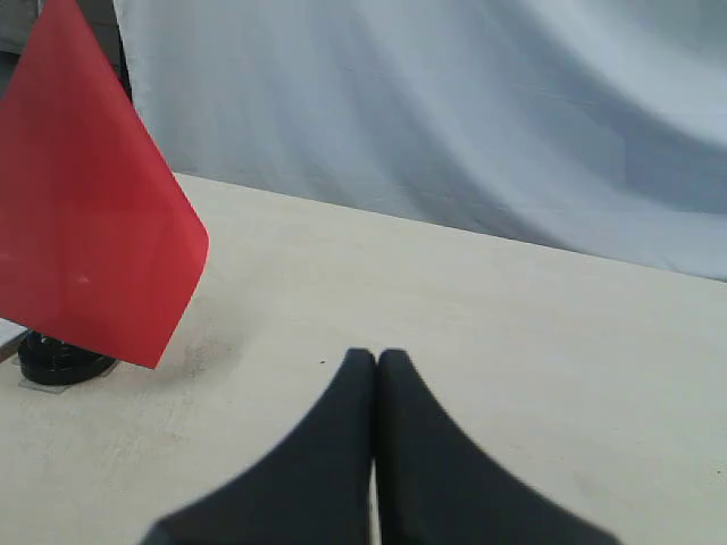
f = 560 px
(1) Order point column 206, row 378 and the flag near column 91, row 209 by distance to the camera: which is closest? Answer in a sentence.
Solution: The nearer one is the flag near column 91, row 209.
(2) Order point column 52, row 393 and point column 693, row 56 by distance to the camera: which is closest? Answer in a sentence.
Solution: The nearer one is point column 52, row 393.
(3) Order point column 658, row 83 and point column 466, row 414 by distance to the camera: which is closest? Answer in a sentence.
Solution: The nearer one is point column 466, row 414.
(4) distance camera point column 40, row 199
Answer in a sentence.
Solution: It's roughly 32.7 cm from the lens.
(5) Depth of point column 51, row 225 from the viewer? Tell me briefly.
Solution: About 33.3 cm.
